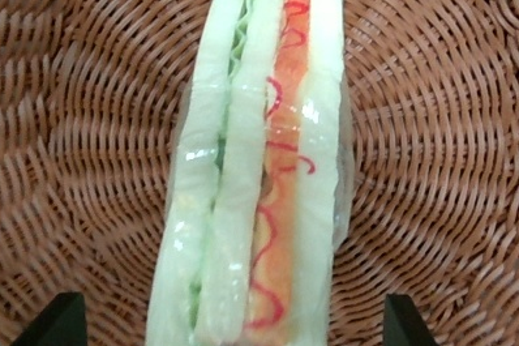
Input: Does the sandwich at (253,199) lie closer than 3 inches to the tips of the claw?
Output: Yep
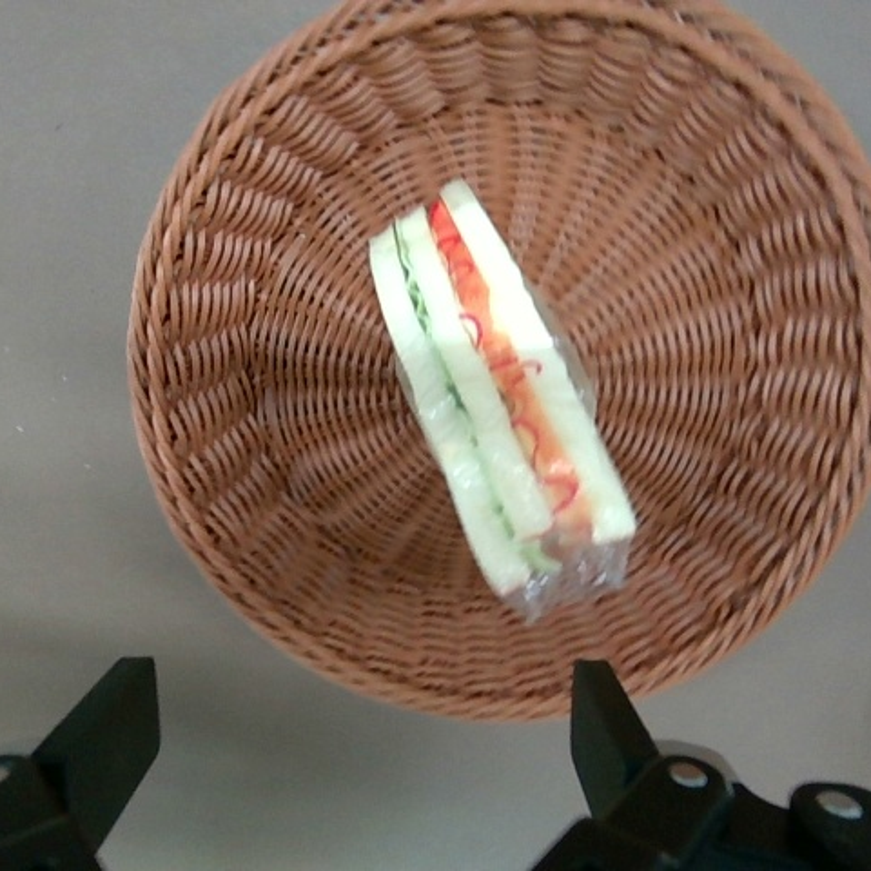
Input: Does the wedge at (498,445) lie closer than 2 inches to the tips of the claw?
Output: Nope
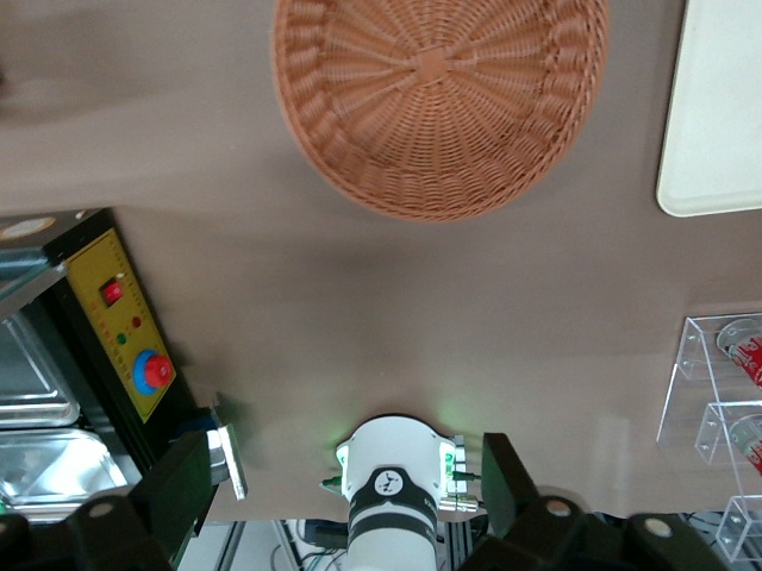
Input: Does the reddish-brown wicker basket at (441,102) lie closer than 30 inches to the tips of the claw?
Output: Yep
